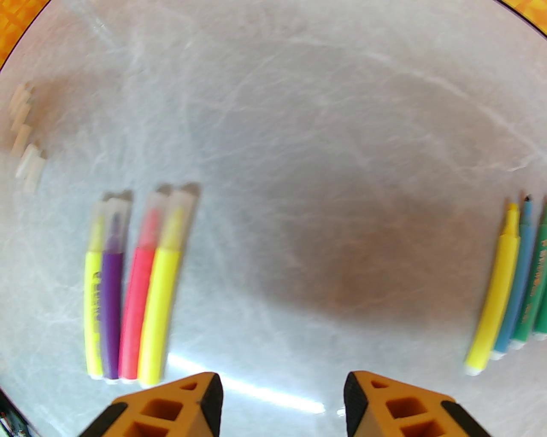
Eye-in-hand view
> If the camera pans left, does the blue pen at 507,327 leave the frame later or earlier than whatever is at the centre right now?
earlier
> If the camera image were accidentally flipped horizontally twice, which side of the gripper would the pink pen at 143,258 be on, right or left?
left
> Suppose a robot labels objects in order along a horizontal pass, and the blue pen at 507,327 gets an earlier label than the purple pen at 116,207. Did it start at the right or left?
right
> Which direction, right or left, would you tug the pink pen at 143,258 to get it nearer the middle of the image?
right
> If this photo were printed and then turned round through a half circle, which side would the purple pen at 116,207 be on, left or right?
right
